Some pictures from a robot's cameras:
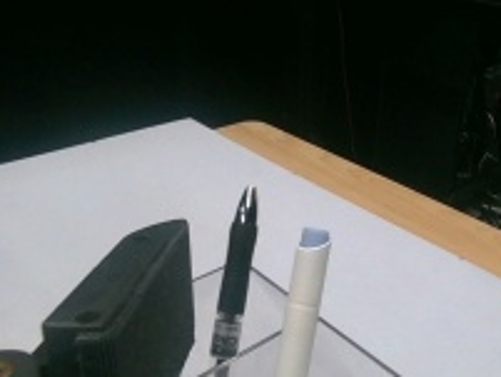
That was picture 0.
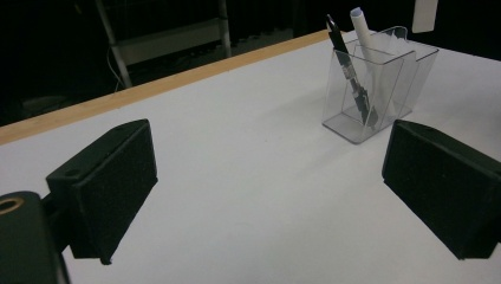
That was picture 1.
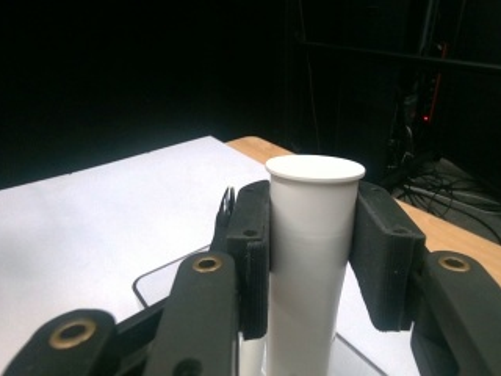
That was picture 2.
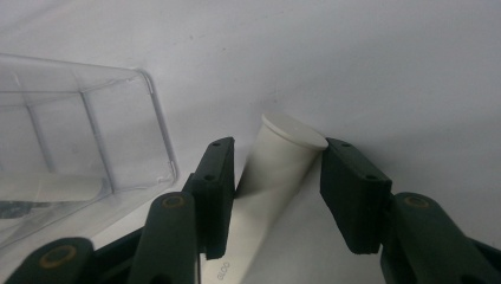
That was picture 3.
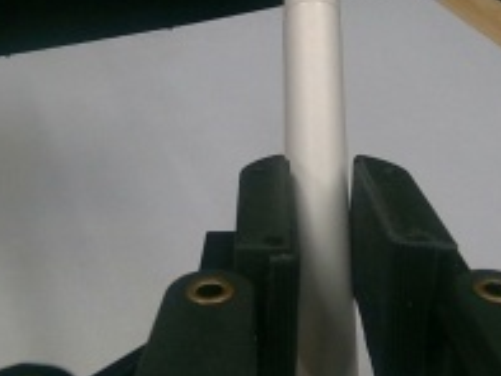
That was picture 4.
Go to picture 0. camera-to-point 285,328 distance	20.1 cm
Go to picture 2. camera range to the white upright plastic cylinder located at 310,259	9.0 cm
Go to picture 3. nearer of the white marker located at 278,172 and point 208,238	point 208,238
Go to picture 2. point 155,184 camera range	50.7 cm
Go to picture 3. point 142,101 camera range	12.8 cm
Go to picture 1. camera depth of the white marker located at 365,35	29.3 cm
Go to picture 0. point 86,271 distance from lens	41.0 cm
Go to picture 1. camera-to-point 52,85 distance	164.4 cm
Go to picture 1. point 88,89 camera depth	171.0 cm
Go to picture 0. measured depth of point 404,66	161.4 cm
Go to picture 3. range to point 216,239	7.2 cm
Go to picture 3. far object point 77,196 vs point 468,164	point 77,196
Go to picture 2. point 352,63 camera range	152.2 cm
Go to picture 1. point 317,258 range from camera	20.5 cm
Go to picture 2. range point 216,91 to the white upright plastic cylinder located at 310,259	104.0 cm
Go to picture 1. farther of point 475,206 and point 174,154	point 174,154
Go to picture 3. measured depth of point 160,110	12.6 cm
